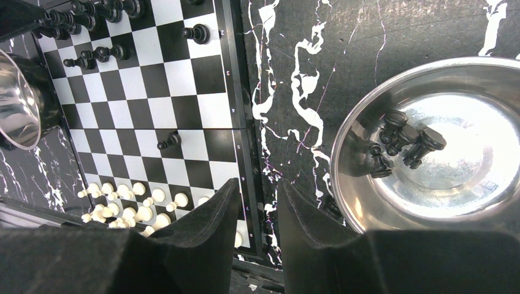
**After a horizontal flip of this photo, the gripper would be on which side of the black pawn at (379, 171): left or right?**
right

**Would the black pawn be in the half of this photo touching the neighbouring image if the neighbour went on the right?**
yes

